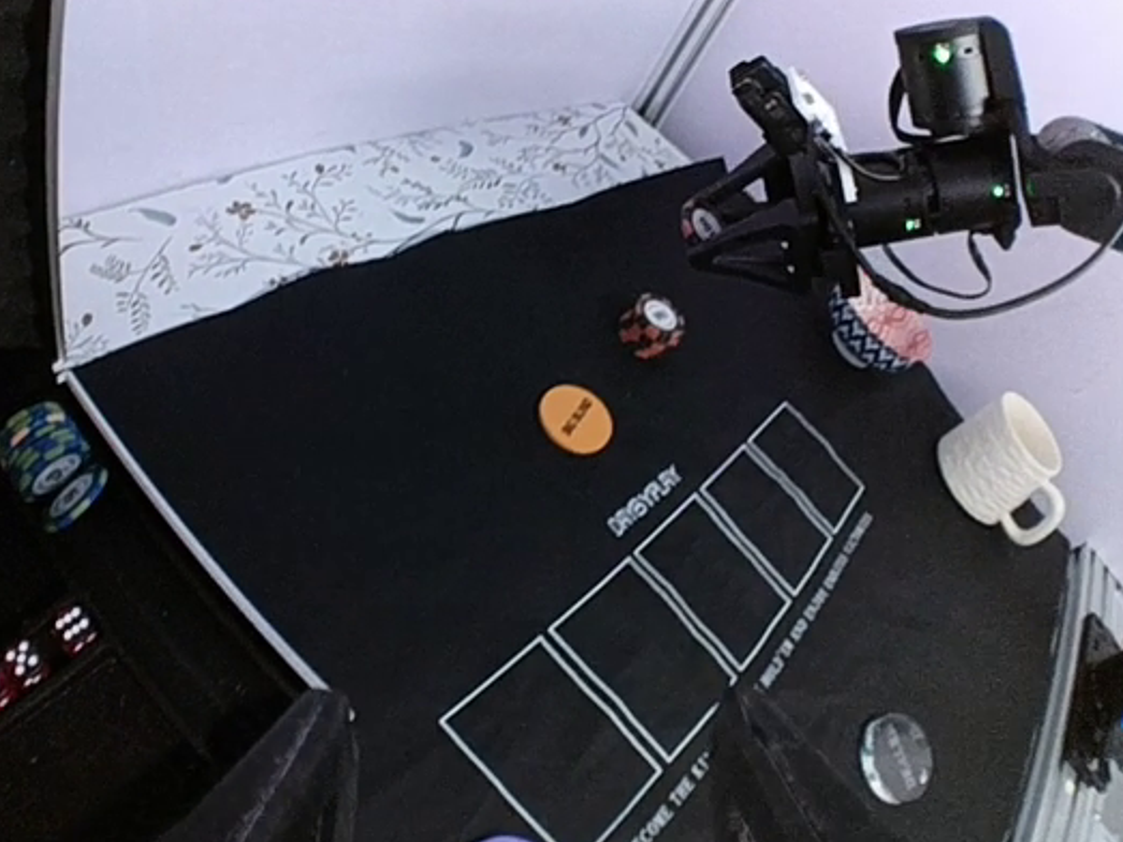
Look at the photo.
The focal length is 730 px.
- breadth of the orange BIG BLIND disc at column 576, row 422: 4.9 centimetres
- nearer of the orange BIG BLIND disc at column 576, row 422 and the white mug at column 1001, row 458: The orange BIG BLIND disc
